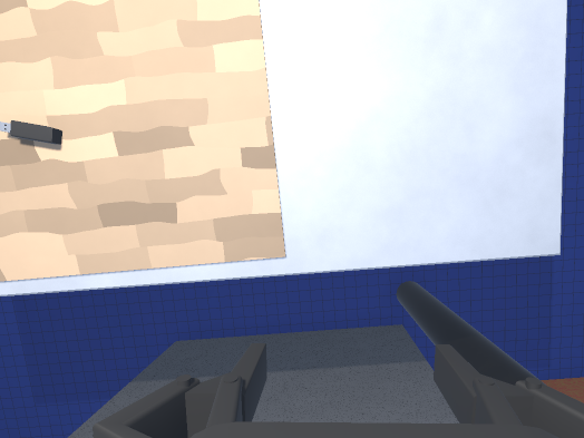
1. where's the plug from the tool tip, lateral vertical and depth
That's 27.7 cm left, 12.9 cm up and 18.9 cm forward.
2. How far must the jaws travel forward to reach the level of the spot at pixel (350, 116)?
Close to 20.8 cm.
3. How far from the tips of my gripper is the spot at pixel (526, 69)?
Around 33.2 cm, I'd say.
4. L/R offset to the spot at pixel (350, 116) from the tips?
1.1 cm right, roughly.
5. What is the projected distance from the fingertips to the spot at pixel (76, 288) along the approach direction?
20.1 cm.
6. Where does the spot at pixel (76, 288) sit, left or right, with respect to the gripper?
It's left for the spot at pixel (76, 288).
